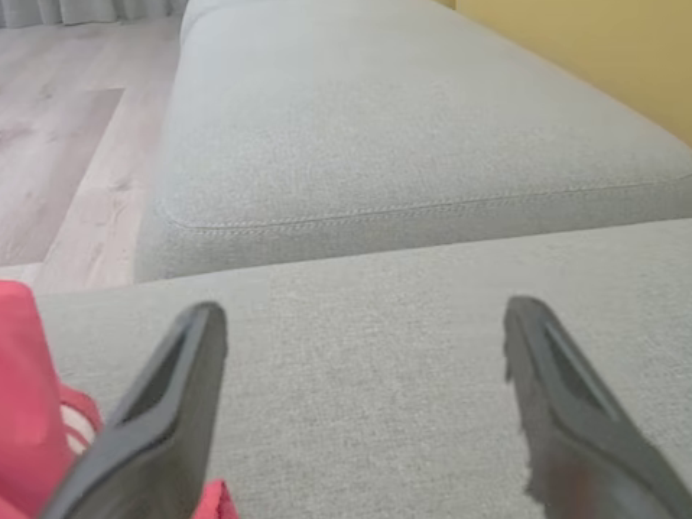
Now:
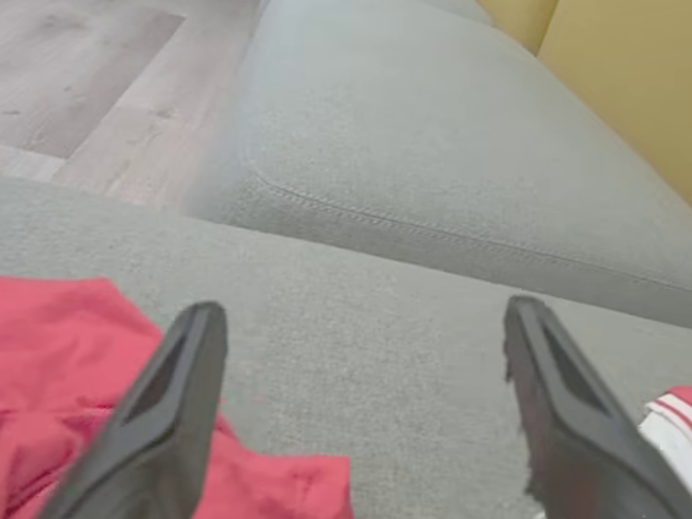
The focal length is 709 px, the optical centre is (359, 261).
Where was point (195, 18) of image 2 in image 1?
[134, 84]
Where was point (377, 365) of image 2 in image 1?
[272, 372]
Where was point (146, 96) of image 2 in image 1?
[105, 174]
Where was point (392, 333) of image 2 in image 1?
[290, 336]
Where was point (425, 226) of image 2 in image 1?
[347, 214]
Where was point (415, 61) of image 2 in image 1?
[318, 57]
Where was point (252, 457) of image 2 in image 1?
hidden
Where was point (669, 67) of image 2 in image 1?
out of view
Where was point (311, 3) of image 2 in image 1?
[213, 36]
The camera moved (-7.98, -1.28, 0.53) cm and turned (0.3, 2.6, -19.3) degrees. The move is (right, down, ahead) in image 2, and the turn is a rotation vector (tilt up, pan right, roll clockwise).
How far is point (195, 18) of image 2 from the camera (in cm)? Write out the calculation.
Same point in image 1: (134, 84)
Lens distortion: small
Corrected for the turn = (134, 84) rotated by (-0.3, -2.6, 19.3) degrees = (171, 15)
Disparity in x = 171 - 195 = -24 px
Pixels from centre = 171 - 359 = -188 px
Depth = (focal length * move right - pixels from centre * move ahead) / disparity = (709 * (-7.98) - (-188) * 0.53) / (-24) = (-5657.82 - (-99.64)) / (-24) = -5558.18 / (-24) = 231.6 cm
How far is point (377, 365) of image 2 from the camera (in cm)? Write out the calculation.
Same point in image 1: (272, 372)
Lens distortion: small
Corrected for the turn = (272, 372) rotated by (-0.3, -2.6, 19.3) degrees = (207, 336)
Disparity in x = 207 - 377 = -170 px
Pixels from centre = 207 - 359 = -152 px
Depth = (focal length * move right - pixels from centre * move ahead) / disparity = (709 * (-7.98) - (-152) * 0.53) / (-170) = (-5657.82 - (-80.56)) / (-170) = -5577.26 / (-170) = 32.8 cm
